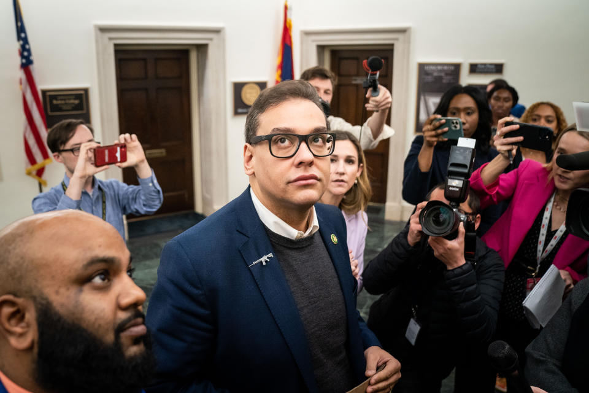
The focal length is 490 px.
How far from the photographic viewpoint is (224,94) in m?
6.98

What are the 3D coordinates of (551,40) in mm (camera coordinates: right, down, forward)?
(3343, -2020, 6328)

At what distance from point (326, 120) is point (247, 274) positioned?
22.2 inches

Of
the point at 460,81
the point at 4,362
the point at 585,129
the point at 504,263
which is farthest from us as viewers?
the point at 460,81

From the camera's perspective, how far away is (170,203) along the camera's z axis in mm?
7594

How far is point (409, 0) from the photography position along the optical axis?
6.69 meters

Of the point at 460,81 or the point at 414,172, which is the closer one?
the point at 414,172

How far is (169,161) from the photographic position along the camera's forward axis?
7402mm

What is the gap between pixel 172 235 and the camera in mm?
6734

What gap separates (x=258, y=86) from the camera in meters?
7.18

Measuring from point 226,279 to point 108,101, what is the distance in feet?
17.2

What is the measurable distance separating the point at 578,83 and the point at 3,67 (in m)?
6.89

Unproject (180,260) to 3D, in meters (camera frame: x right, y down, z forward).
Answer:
(-0.33, 0.19, 1.41)

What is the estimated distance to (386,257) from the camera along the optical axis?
90.8 inches

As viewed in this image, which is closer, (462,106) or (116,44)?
(462,106)

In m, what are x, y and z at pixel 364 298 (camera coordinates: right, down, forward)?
(0.70, 1.02, 4.86)

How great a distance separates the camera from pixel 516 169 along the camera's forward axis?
271 centimetres

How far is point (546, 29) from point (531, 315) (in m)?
5.42

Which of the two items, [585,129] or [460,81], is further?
[460,81]

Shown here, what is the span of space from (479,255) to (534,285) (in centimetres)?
37

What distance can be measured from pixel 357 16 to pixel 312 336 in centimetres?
628

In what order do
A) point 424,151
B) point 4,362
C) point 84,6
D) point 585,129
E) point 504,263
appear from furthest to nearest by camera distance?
point 84,6 → point 424,151 → point 504,263 → point 585,129 → point 4,362

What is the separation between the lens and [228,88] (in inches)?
274
